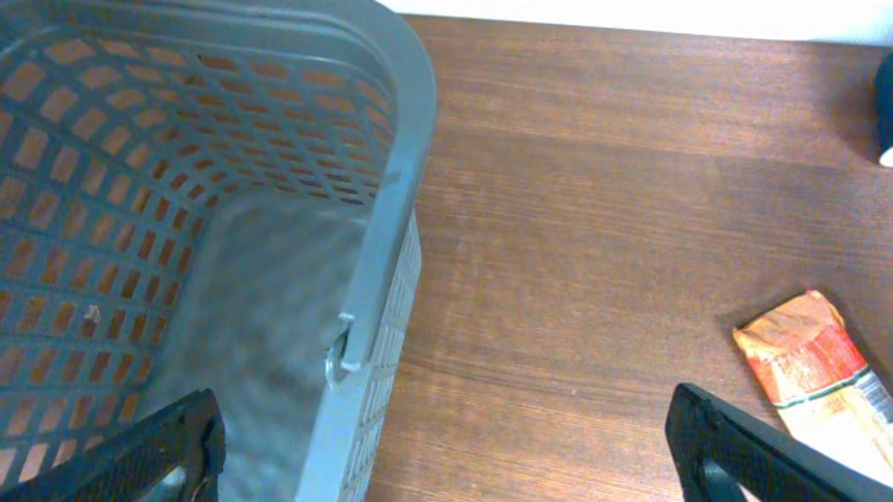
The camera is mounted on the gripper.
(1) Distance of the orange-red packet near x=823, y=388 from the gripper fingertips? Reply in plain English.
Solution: From the end effector fingertips to the orange-red packet near x=823, y=388 it is 44.3 centimeters.
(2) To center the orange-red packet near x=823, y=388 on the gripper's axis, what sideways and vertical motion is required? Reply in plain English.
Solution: In the gripper frame, pointing the fingers straight at the orange-red packet near x=823, y=388 calls for a shift of 32.3 centimeters right and 20.3 centimeters down.
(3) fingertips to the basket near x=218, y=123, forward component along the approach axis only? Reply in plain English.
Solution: The forward distance from the fingertips along the gripper's axis to the basket near x=218, y=123 is 29.2 centimeters.
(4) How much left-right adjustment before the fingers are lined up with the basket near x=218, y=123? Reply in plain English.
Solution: The lateral offset of the basket near x=218, y=123 from the gripper fingertips is 18.1 centimeters left.
